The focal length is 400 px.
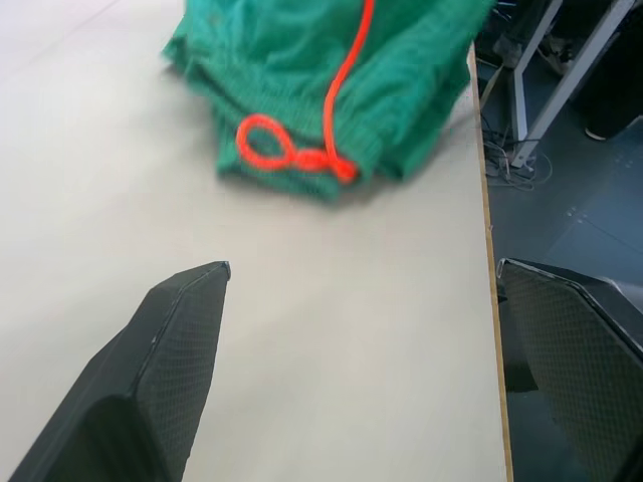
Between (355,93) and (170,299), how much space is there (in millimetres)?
202

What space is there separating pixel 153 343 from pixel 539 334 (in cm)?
7.6

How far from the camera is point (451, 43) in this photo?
0.25 m

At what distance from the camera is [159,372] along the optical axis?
61 mm

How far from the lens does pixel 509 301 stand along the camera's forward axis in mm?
98

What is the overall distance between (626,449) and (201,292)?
0.08m

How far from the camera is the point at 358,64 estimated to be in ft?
0.84

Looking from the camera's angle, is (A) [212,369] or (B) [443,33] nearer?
(A) [212,369]

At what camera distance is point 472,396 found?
179 mm

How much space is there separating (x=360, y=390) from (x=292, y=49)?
209 mm

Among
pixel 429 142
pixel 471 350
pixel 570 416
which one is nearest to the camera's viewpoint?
pixel 570 416

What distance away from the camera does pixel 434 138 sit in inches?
10.95

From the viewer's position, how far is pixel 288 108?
0.790 feet

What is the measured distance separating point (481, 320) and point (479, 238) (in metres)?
0.06

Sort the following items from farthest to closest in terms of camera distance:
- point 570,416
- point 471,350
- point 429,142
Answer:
point 429,142 → point 471,350 → point 570,416

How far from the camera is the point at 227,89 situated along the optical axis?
0.24m

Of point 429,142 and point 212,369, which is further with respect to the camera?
point 429,142

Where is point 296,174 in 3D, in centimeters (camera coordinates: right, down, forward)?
(-1.5, -3.9, 23.6)

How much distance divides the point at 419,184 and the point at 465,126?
93 mm

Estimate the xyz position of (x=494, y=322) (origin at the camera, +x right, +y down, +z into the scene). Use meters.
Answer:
(0.091, 0.043, 0.206)

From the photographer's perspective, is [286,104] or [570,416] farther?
[286,104]

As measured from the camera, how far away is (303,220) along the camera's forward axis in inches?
9.05

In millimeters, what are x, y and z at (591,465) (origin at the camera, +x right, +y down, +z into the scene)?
(46, 38, 66)
